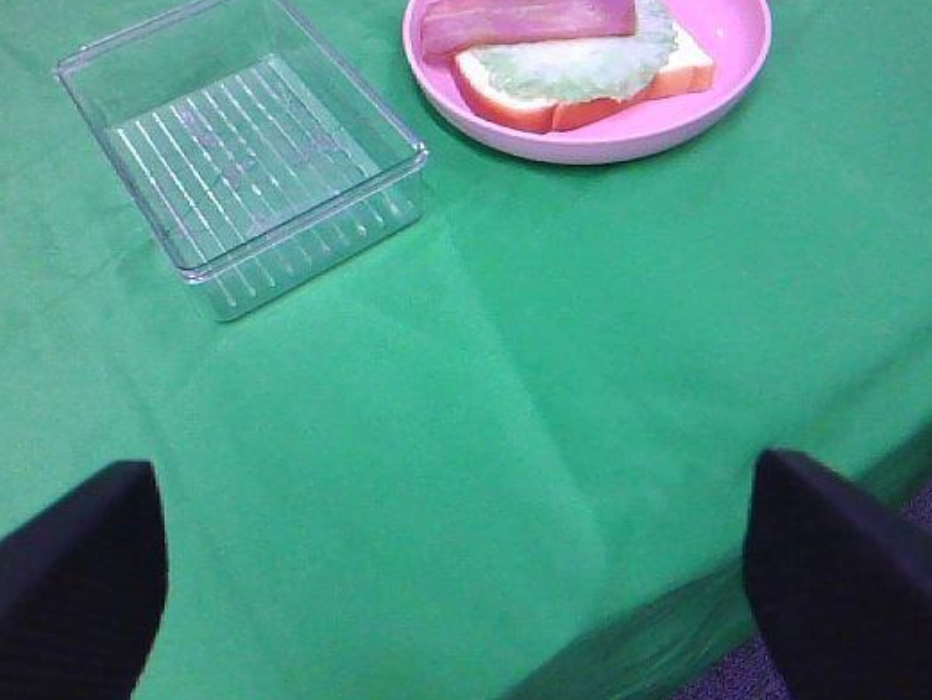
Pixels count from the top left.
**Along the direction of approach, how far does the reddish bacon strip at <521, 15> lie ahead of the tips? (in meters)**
0.438

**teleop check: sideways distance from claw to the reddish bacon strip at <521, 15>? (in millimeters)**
right by 47

